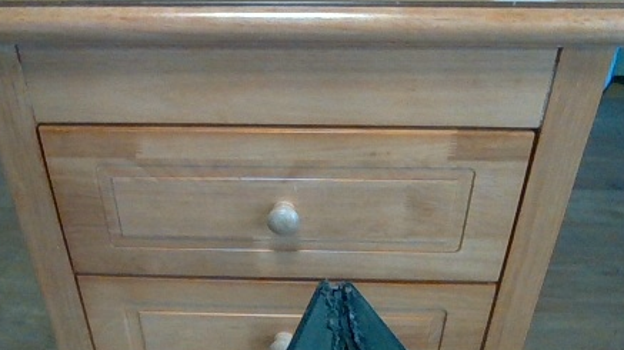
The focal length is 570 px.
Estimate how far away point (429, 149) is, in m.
0.429
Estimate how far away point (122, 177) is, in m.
0.453
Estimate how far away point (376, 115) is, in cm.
41.7
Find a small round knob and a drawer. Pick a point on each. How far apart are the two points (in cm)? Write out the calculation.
Small round knob: at (282, 217), depth ≈ 44.5 cm
Drawer: at (237, 203), depth ≈ 46.1 cm
Gap across the image ≈ 3.7 cm
Depth gap = 46.1 − 44.5 = 1.6 cm
Straight-line distance = √(gap across the image² + depth gap²) = √(3.7² + 1.6²) = 4.0 cm
